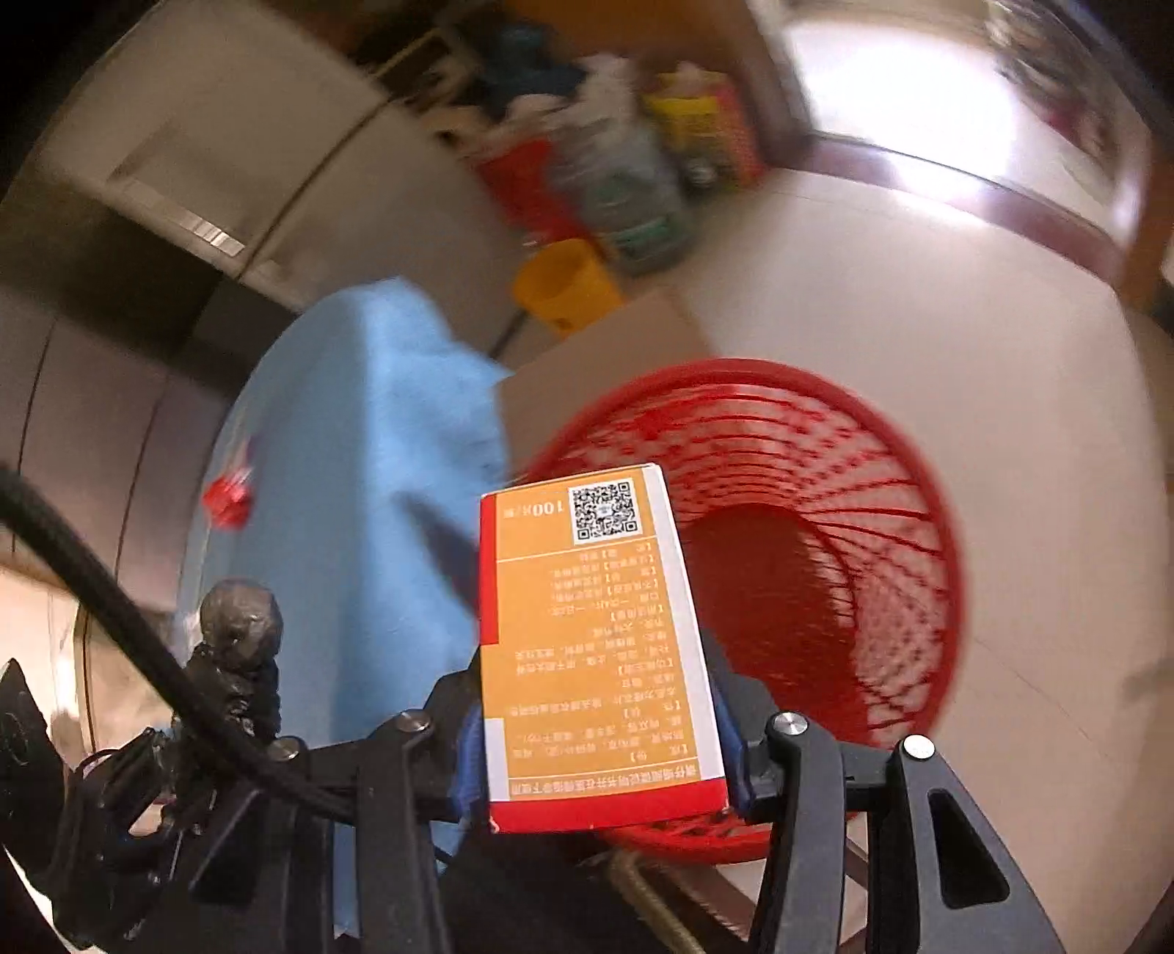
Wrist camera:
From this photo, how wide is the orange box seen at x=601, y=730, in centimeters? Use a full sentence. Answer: To grasp the orange box seen at x=601, y=730, the gripper must open about 5cm.
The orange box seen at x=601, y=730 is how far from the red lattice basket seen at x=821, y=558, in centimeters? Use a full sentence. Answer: The distance of the red lattice basket seen at x=821, y=558 from the orange box seen at x=601, y=730 is about 25cm.
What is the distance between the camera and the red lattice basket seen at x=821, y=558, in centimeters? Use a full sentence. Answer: The distance between the lens and the red lattice basket seen at x=821, y=558 is 28cm.
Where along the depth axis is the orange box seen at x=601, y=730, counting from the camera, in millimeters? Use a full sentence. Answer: Measured from the camera, the orange box seen at x=601, y=730 is 85mm away.
